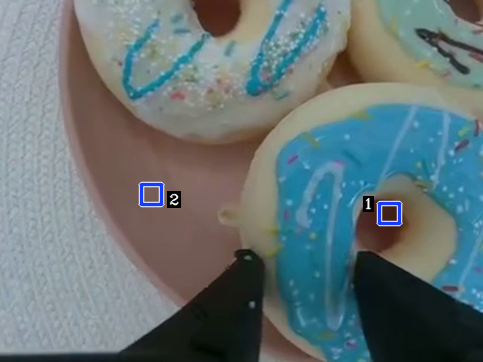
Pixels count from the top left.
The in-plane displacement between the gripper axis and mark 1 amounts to 2.8 centimetres right and 0.4 centimetres up.
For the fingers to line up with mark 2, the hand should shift 4.8 centimetres left.
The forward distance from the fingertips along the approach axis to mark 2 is 2.5 centimetres.
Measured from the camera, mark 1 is 13.0 centimetres away.
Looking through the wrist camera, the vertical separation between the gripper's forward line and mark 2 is 1.0 centimetres up.
